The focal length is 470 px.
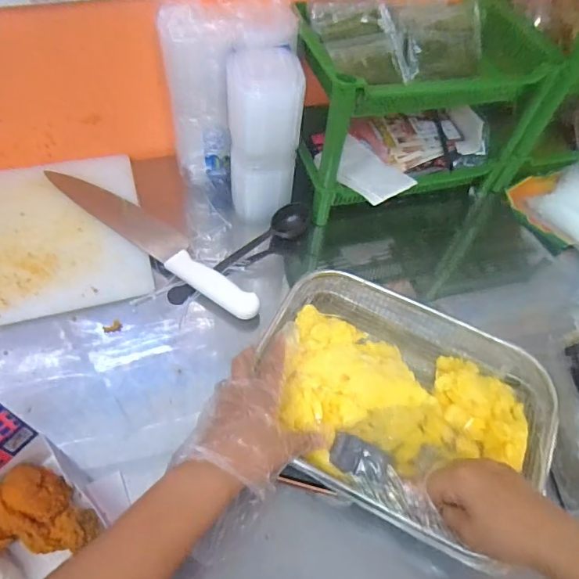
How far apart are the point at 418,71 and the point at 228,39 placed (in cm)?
24.0

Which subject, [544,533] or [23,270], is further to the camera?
[23,270]

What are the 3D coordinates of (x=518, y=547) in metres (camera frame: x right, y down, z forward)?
(0.168, 0.189, 0.342)

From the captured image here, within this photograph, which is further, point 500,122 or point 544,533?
point 500,122

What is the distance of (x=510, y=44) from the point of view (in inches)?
23.64

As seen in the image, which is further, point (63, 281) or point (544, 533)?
point (63, 281)

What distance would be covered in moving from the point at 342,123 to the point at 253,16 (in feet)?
0.520

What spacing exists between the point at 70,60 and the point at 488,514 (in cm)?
64.2

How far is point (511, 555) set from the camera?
344mm

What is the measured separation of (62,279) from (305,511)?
37.9 cm

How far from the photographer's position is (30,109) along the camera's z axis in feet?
1.901

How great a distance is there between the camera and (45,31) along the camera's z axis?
1.721 feet

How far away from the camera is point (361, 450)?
42.1 cm

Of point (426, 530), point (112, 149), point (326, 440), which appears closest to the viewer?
point (426, 530)

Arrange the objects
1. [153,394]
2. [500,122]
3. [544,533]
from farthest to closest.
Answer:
1. [500,122]
2. [153,394]
3. [544,533]

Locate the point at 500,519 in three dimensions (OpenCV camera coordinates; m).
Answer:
(0.160, 0.174, 0.354)

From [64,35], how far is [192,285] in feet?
1.057

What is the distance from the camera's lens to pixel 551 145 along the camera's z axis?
0.779m

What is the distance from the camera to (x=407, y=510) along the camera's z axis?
39.7cm

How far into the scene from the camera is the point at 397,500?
0.399 m

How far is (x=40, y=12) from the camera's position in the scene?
509mm

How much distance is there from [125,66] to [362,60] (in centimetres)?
29.7

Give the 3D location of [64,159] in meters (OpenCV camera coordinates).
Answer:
(-0.317, -0.183, 0.655)
